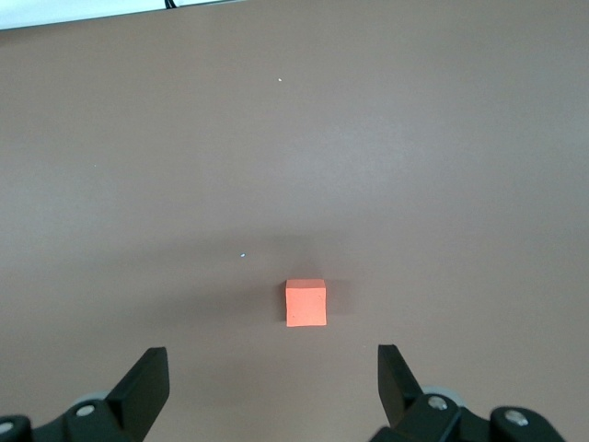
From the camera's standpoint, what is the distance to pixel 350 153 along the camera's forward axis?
0.587 m

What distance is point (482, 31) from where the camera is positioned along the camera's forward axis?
0.567m

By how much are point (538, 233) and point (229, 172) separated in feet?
1.732

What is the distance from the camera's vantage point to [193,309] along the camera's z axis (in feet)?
2.021

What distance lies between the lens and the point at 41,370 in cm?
62.9

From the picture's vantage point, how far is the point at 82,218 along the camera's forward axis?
23.89 inches

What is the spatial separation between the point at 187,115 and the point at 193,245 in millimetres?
217

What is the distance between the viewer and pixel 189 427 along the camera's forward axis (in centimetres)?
63.5

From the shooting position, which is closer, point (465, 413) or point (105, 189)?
point (465, 413)

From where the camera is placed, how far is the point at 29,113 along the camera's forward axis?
593mm

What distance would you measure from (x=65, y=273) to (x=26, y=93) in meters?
0.309

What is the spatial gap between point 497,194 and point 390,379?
1.834 ft

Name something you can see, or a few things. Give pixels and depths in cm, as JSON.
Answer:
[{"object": "orange block", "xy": [306, 303], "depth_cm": 54.7}]

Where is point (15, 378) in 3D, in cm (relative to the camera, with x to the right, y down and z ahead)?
(-50.3, 27.9, 63.1)

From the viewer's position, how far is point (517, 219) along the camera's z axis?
59.1 cm

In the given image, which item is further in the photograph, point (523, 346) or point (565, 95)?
point (523, 346)

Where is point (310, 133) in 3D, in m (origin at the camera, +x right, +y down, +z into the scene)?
(0.023, -0.147, 0.586)
